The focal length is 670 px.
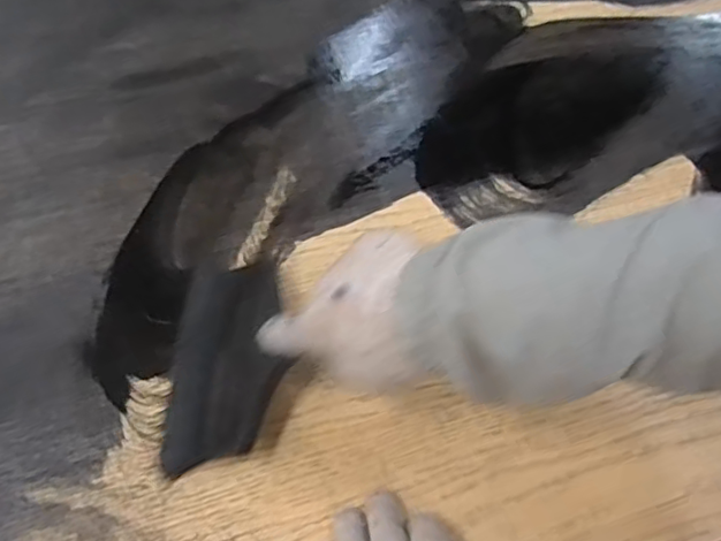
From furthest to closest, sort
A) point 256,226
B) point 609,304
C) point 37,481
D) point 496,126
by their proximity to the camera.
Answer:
point 496,126 → point 256,226 → point 37,481 → point 609,304

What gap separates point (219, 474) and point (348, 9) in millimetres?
522

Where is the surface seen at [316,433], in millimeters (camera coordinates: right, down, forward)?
(-34, 126, 522)

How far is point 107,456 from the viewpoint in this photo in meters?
0.507

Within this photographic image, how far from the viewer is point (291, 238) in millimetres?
606

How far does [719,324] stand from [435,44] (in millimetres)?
490

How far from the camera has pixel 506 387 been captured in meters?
0.371

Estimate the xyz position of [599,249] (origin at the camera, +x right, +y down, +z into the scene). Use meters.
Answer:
(0.125, -0.011, 0.353)

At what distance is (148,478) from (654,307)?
1.216 feet

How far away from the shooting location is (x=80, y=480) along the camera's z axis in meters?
0.498

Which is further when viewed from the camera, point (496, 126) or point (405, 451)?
point (496, 126)

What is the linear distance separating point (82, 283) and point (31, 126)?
0.190 metres

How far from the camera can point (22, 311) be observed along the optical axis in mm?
557

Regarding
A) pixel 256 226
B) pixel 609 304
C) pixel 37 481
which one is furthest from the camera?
pixel 256 226

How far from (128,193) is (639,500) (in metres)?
0.503

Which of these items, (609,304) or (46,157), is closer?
(609,304)

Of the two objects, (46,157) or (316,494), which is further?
(46,157)

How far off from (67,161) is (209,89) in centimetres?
15.5

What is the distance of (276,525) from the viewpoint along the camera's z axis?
1.608 feet

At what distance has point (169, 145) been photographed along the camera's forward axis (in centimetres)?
65.2

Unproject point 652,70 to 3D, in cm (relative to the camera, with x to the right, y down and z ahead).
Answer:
(31.3, -21.4, 72.4)

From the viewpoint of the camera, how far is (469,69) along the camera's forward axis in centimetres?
71.1

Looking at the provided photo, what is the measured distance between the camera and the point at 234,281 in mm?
575
